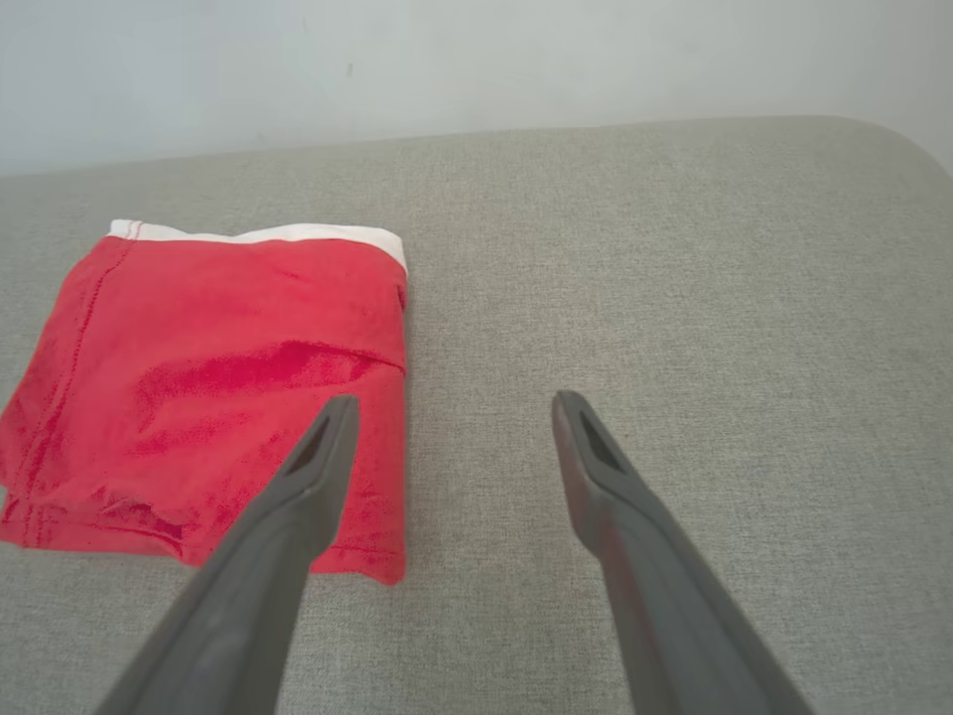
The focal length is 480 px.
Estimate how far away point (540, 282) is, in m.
0.271
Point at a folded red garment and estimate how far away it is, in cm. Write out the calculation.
Location: (214, 377)
Edge pixels: (12, 394), (404, 407)
Apparent size = √((404 - 12)² + (407 - 394)²) = 392 px
Physical size ≈ 17.0 cm
Distance from the camera = focal length × physical size / apparent size = 480 × 17.0 / 392 = 20.8 cm
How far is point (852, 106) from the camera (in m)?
0.484
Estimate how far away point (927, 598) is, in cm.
18.1
